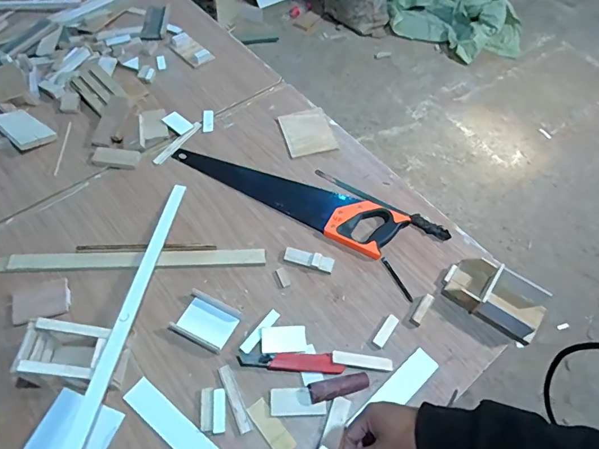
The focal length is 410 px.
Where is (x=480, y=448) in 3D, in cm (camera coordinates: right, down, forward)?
(17.8, 22.0, 41.0)

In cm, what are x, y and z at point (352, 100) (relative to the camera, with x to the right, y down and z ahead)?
(28.4, -67.3, 225.2)

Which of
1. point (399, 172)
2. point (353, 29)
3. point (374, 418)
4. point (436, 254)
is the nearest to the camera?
point (374, 418)

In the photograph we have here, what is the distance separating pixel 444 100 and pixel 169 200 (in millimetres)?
1908

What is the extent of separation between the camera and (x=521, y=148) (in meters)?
2.071

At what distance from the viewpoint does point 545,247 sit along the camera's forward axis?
1725 mm

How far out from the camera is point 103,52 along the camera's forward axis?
3.655 ft

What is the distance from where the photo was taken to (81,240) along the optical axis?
80.6 centimetres

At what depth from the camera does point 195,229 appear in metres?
0.841

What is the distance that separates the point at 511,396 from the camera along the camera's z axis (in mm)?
1451

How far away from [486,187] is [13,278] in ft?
5.972

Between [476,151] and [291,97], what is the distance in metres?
1.326

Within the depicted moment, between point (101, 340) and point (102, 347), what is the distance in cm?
1.4

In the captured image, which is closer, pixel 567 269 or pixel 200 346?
pixel 200 346

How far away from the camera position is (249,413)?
0.655 meters

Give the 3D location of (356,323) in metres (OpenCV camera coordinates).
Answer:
(0.103, 0.180, 0.752)

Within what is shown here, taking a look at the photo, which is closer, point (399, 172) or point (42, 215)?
point (42, 215)

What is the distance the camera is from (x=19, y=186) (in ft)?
2.878

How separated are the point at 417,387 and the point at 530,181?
1.585 metres

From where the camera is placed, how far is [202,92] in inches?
41.90

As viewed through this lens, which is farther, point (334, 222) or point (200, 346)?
point (334, 222)

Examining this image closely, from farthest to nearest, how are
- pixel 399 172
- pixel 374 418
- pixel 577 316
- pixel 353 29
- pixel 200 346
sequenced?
pixel 353 29, pixel 399 172, pixel 577 316, pixel 200 346, pixel 374 418

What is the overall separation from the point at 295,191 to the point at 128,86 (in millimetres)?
540
